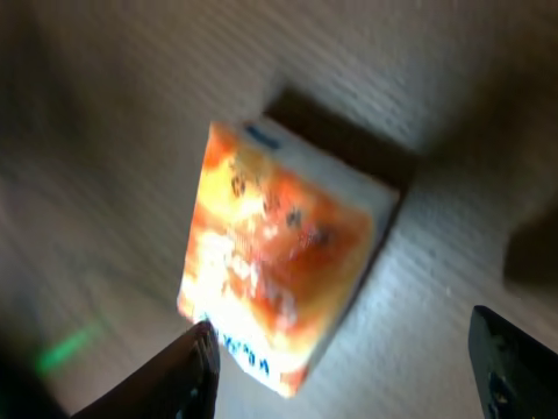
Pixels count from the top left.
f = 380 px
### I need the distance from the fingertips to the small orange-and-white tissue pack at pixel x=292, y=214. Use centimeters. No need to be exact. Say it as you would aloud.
Three centimetres.

